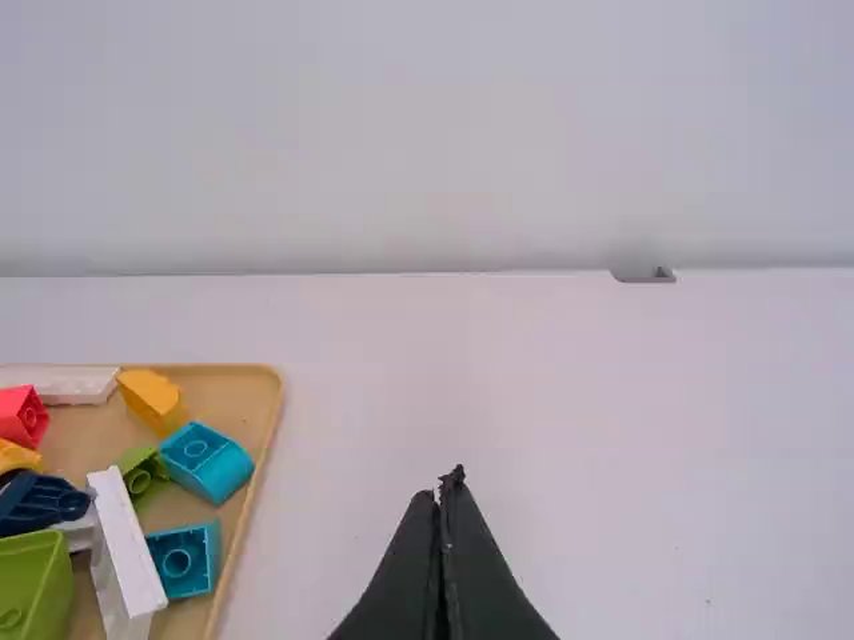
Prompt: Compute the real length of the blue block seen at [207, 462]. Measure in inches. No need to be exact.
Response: 2 inches

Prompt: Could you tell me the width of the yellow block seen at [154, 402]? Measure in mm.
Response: 35 millimetres

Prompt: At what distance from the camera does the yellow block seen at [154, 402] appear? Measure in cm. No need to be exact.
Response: 34 centimetres

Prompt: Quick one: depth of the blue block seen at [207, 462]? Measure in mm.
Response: 309 millimetres

